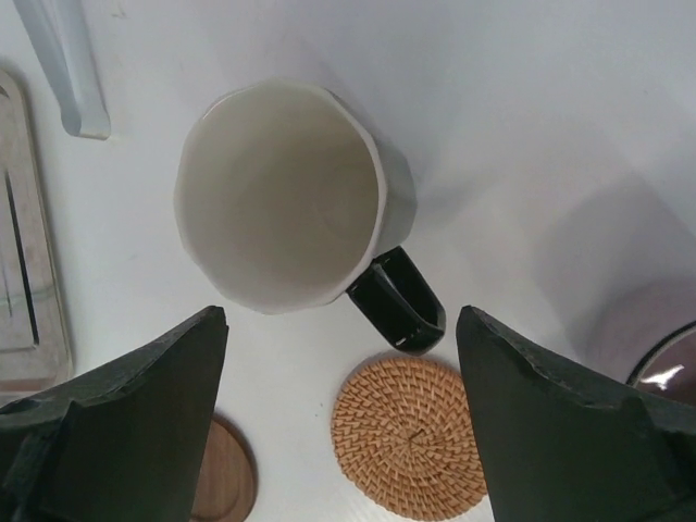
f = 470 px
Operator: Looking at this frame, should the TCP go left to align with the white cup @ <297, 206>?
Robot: Yes
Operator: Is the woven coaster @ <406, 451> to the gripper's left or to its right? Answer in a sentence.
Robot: The lateral correction needed for the woven coaster @ <406, 451> is to the right.
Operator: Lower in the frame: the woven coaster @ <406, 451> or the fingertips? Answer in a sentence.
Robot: In the frame, the woven coaster @ <406, 451> appears lower than the fingertips.
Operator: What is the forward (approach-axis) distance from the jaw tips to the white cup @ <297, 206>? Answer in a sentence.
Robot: The fingertips would come level with the white cup @ <297, 206> after a forward move of 3.9 in.
